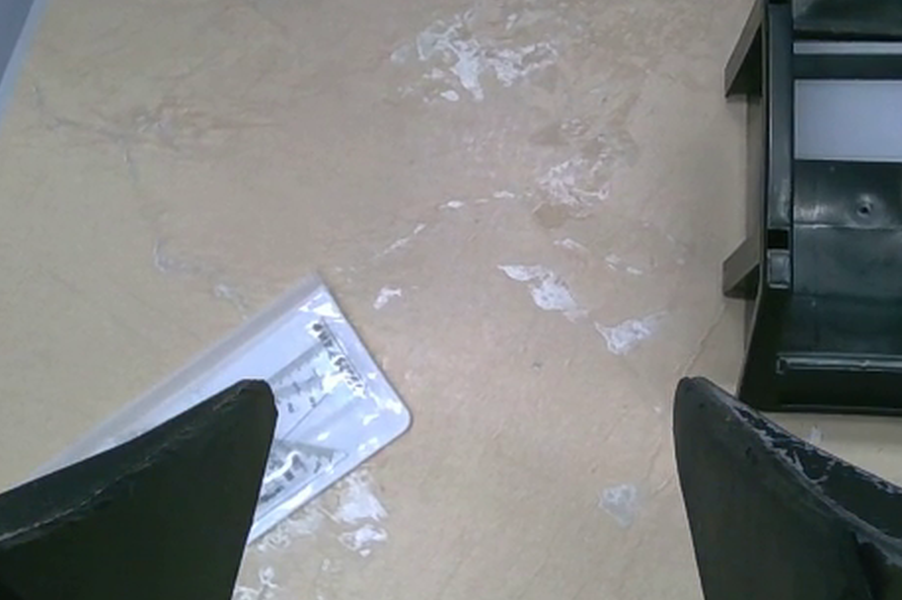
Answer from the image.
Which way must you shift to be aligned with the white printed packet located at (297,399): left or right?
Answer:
left
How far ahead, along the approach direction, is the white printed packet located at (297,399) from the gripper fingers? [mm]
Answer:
about 101 millimetres
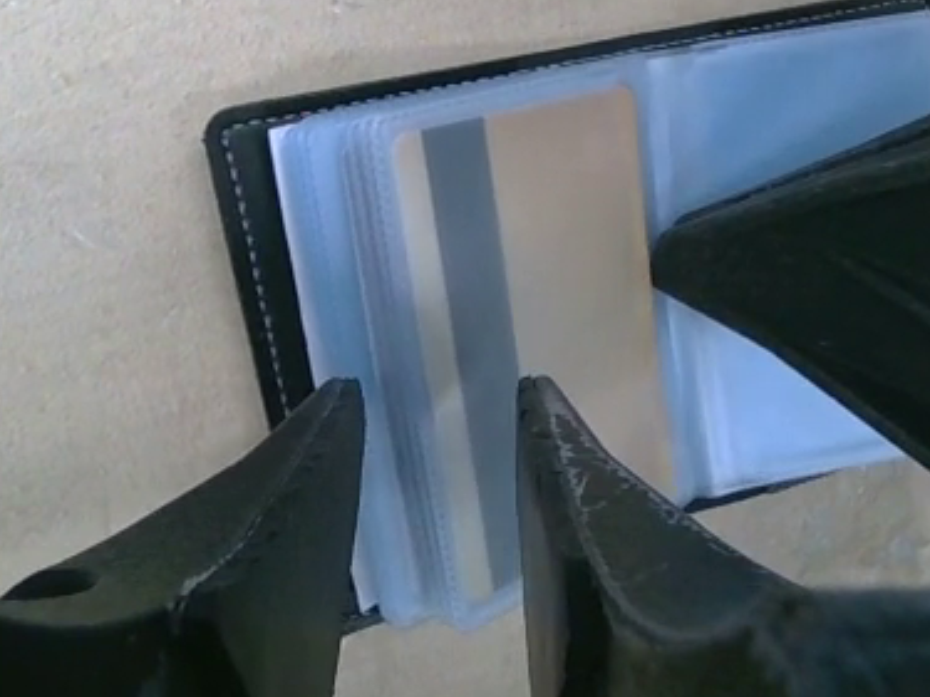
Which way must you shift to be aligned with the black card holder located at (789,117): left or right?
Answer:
right
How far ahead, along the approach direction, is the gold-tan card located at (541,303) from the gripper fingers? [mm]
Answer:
about 31 millimetres
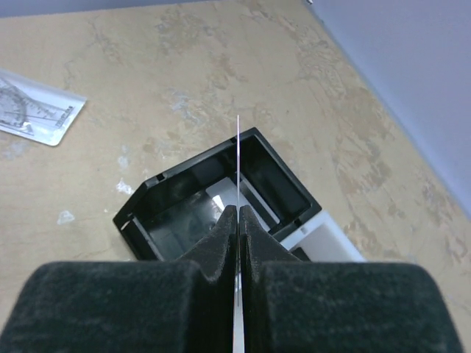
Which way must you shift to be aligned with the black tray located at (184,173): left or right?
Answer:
left
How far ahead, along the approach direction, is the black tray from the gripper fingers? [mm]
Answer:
about 107 millimetres
